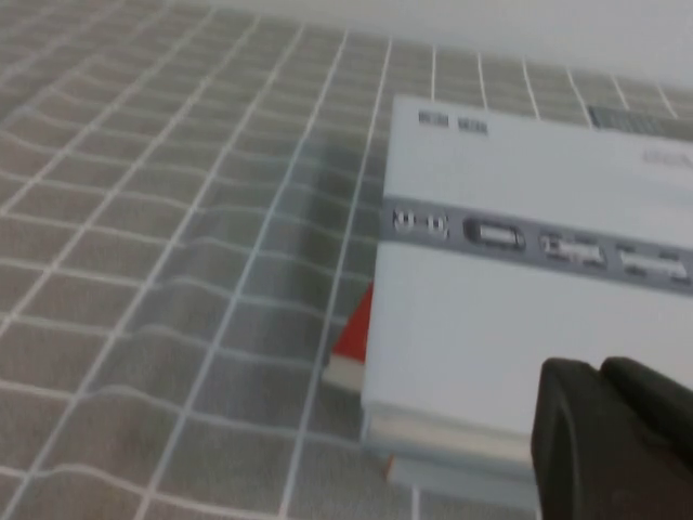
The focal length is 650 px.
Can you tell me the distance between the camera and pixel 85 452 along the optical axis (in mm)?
252

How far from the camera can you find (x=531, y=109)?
60.4 cm

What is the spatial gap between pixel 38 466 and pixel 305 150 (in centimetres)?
29.8

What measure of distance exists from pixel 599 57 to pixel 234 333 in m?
0.58

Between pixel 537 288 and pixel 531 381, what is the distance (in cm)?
5.8

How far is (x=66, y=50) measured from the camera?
22.66 inches

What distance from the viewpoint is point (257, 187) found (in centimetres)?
42.7

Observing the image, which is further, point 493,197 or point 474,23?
point 474,23

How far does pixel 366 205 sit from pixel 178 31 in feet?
1.14

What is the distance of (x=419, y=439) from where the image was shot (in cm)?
22.4

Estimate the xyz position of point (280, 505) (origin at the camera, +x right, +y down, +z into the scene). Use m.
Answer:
(-0.022, 0.087, 0.244)

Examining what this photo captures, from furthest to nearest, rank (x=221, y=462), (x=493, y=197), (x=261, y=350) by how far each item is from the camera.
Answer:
(x=493, y=197)
(x=261, y=350)
(x=221, y=462)

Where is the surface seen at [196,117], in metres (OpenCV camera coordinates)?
(-0.109, -0.115, 0.501)

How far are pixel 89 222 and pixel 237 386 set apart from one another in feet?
0.49

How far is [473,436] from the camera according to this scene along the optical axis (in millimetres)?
225

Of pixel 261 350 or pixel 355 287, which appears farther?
pixel 355 287

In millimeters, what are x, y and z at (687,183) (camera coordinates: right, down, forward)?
(206, -51, 393)

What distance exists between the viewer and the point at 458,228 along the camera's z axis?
1.029ft

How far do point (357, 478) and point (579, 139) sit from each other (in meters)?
0.28

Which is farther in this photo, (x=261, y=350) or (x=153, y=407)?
(x=261, y=350)

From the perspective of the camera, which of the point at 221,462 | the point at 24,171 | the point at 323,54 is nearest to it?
the point at 221,462

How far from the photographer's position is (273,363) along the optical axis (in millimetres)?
301

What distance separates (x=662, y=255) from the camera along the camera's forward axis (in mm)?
321
